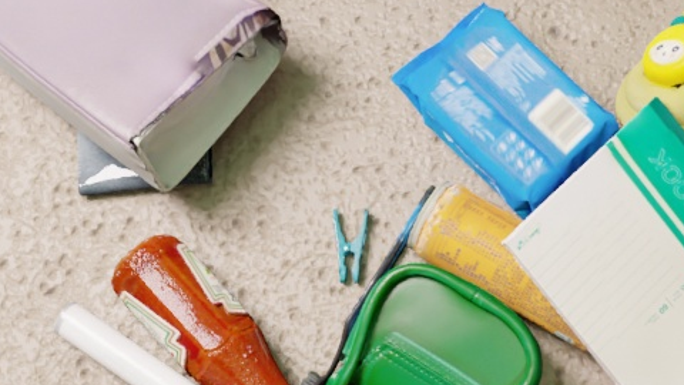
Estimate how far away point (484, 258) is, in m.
0.867
